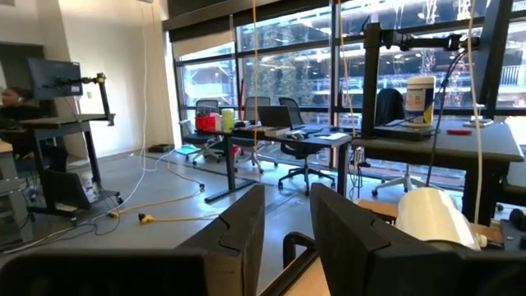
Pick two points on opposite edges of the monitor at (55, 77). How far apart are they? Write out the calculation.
Actual size ≈ 31.4 cm
Opposite edges: (53, 60), (58, 96)
Size in the image = √((58 − 53)² + (96 − 60)²) = 36 px
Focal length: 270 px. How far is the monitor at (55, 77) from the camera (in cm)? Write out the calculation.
Depth = focal length × actual size ÷ size in the image = 270 × 31.4 ÷ 36 = 235.5 cm
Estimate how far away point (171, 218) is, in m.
2.620
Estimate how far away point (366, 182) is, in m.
3.216
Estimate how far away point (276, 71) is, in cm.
394.5
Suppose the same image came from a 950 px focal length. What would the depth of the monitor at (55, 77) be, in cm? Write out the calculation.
Depth = focal length × actual size ÷ size in the image = 950 × 31.4 ÷ 36 = 828.6 cm
